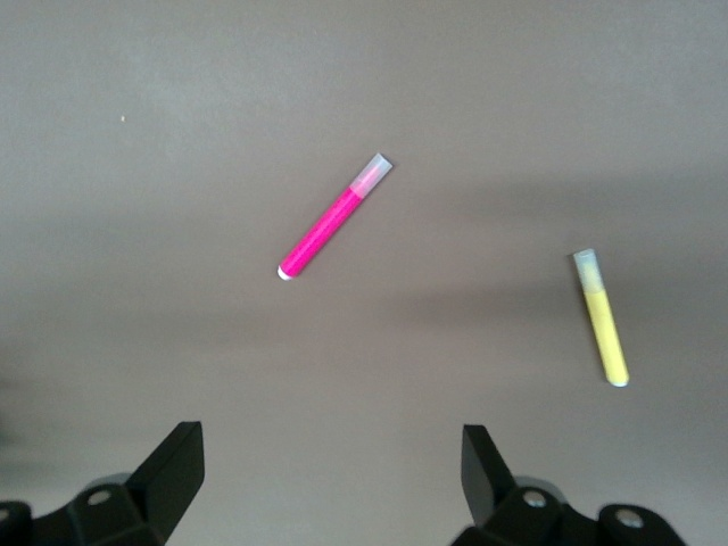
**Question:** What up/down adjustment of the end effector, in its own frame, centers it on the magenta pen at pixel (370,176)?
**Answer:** 11.5 cm up.

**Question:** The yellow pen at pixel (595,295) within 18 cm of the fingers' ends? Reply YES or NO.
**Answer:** NO.

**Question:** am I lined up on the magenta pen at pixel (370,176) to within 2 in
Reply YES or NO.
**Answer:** NO.

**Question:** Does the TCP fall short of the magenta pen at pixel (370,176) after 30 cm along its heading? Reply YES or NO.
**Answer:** NO.

